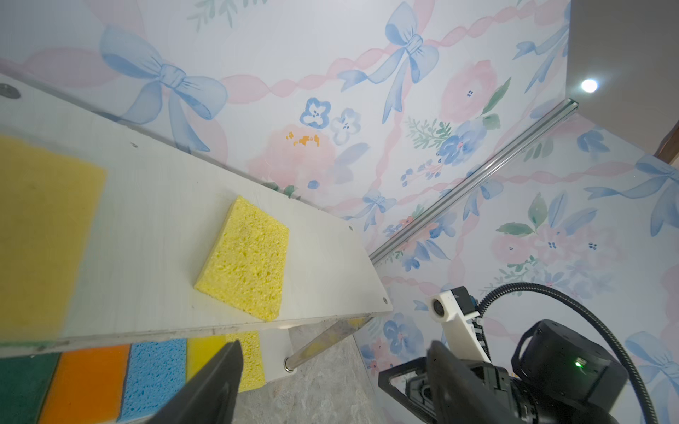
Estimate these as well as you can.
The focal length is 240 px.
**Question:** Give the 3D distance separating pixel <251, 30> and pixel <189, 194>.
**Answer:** Just about 234 mm.

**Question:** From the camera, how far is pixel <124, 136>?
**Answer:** Somewhere near 235 mm.

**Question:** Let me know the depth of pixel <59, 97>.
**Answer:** Pixel <59, 97> sits about 301 mm away.

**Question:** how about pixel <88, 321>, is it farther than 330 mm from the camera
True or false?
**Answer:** False

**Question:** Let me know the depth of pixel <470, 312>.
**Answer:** I'd say 292 mm.

